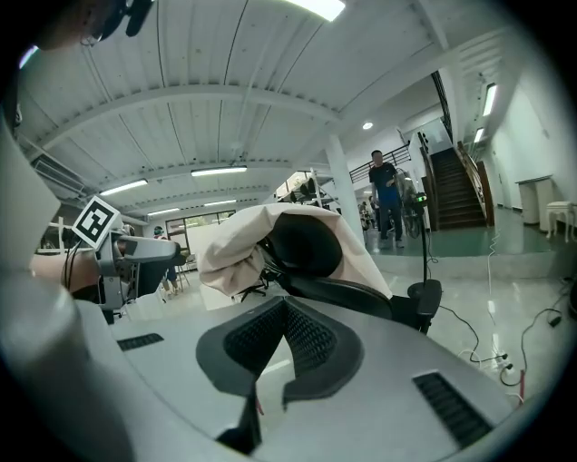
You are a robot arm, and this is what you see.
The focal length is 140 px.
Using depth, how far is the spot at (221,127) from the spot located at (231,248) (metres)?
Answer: Around 2.60 m.
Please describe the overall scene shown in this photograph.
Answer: The photo shows a large indoor space with a white corrugated ceiling, fluorescent lights and a glossy pale floor, seen through a wide-angle lens above a gripper. A black chair with a beige cloth draped over it stands in front of the gripper, and cables lie on the floor to the right. In the background, a person in dark clothing stands on a raised green floor near a staircase.
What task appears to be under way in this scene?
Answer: The task is not certain, but the open gripper is facing a chair draped with a beige cloth, so it may involve handling that cloth.
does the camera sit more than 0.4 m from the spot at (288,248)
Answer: Nope.
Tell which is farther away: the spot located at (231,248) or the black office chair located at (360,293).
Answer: The spot located at (231,248).
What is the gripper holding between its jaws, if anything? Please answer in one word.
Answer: Nothing
